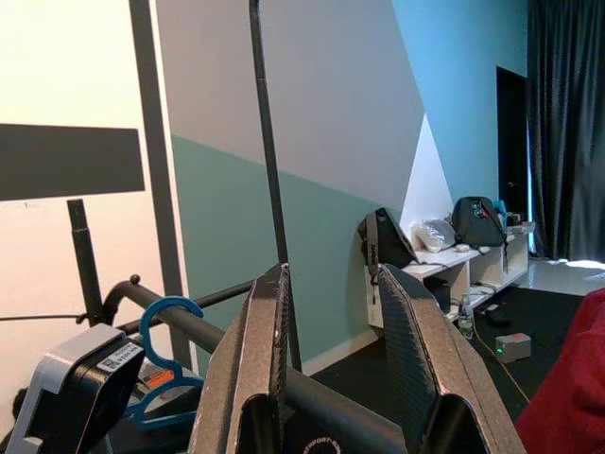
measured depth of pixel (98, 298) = 20.9 inches
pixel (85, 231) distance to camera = 20.5 inches
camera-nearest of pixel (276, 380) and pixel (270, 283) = pixel (276, 380)
